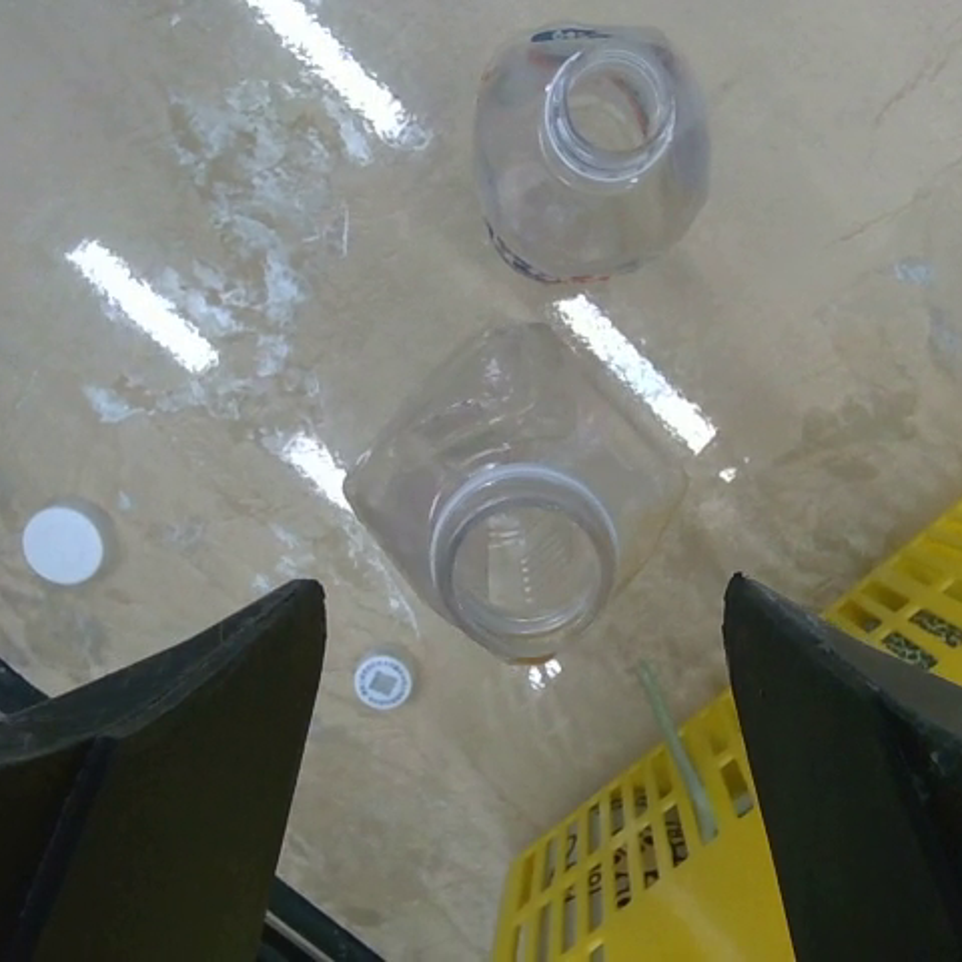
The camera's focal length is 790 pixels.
(1) If the gripper moved a little to the left in this view, would it get closer to the white cap seen at 381,680? Format: JSON
Solution: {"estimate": "yes"}
(2) Which side of the photo, bottom or top, should a crop start from so that the small labelled bottle seen at 590,151 disappears before the white cap seen at 381,680? Format: JSON
Solution: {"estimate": "top"}
(3) If a sheet slid horizontally across the camera's lens and covered the white cap seen at 381,680 before the small labelled bottle seen at 590,151, which side did it come in from, right or left? Format: JSON
Solution: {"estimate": "left"}
(4) If the camera focused exactly on the white cap seen at 381,680, would the small labelled bottle seen at 590,151 be blurred because it lies in front of the focus or behind the focus? Format: JSON
Solution: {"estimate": "in front of the focus"}
